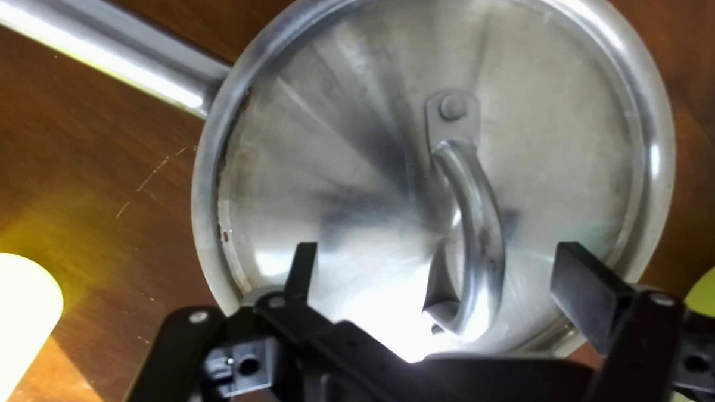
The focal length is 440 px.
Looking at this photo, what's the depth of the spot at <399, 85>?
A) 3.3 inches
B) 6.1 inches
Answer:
B)
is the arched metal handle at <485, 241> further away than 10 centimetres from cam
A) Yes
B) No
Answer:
A)
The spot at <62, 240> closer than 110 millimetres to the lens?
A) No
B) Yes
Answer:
A)
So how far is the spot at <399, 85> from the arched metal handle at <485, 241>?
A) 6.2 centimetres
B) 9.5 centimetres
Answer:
A)
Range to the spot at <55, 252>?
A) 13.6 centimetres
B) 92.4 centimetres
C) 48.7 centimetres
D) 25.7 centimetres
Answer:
D)
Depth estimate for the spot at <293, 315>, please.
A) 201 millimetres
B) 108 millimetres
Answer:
B)
